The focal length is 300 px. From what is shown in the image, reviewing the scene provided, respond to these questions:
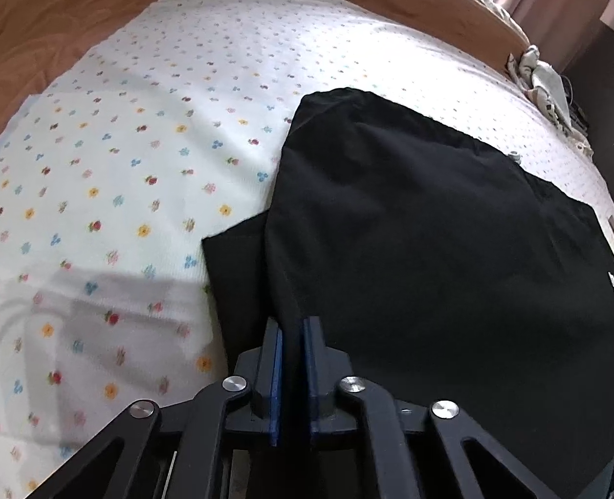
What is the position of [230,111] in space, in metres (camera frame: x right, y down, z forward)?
(-0.059, -0.109, 0.212)

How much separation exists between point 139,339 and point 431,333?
14.1cm

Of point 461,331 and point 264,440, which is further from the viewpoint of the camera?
point 461,331

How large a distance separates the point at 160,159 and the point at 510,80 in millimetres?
912

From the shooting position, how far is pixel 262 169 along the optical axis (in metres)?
0.19

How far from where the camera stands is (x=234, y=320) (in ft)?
0.43

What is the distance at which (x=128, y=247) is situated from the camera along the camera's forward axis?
0.14 m

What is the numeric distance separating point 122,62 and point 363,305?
0.31m

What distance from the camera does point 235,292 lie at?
138 millimetres

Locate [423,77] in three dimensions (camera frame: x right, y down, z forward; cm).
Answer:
(18.1, -26.1, 37.9)

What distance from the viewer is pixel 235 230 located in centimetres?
15.9

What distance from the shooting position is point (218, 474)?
4.6cm

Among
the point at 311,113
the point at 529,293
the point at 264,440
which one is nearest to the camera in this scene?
the point at 264,440

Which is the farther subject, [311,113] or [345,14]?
[345,14]

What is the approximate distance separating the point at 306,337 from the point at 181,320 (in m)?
0.07

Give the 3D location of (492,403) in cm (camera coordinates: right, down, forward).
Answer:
(10.3, 8.4, 12.6)

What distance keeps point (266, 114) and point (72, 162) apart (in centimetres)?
15.2

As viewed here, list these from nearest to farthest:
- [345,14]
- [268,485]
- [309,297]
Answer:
[268,485]
[309,297]
[345,14]

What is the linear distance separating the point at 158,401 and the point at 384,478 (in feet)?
0.35

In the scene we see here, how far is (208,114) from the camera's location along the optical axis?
20.1cm

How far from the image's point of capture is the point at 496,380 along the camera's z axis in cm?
13.2

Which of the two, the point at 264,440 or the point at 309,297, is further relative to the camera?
the point at 309,297

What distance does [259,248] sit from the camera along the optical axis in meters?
0.15
